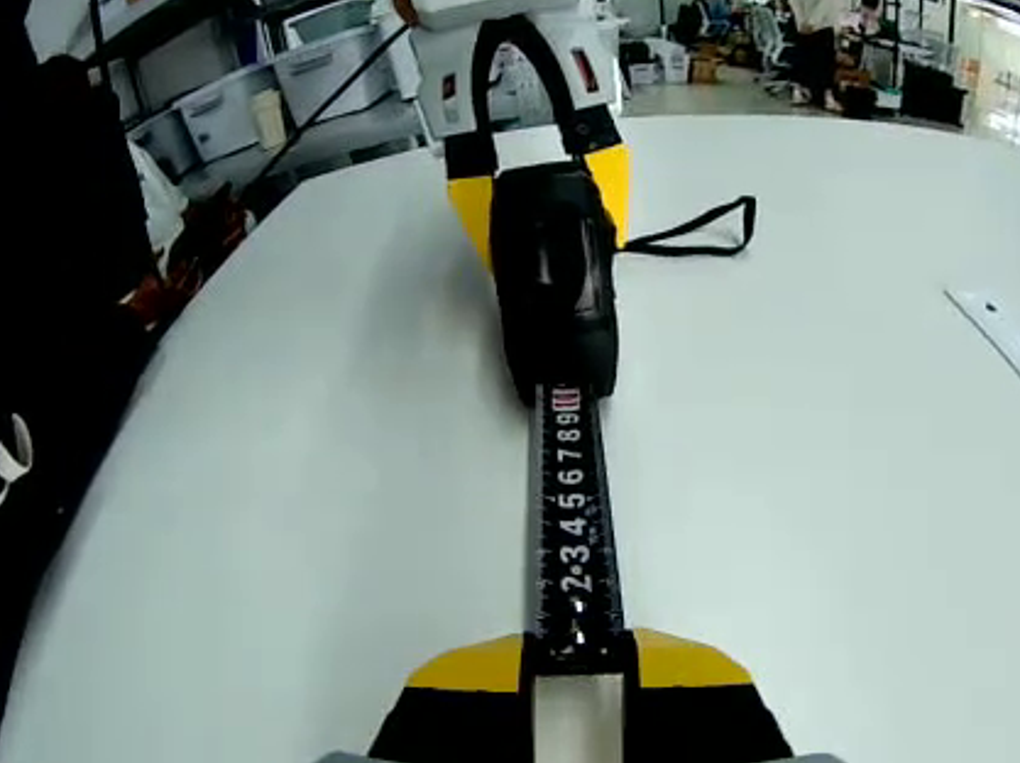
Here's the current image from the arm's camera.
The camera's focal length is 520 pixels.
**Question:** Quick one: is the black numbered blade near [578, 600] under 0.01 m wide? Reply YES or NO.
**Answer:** NO

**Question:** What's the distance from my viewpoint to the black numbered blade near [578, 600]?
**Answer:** approx. 13.0 cm

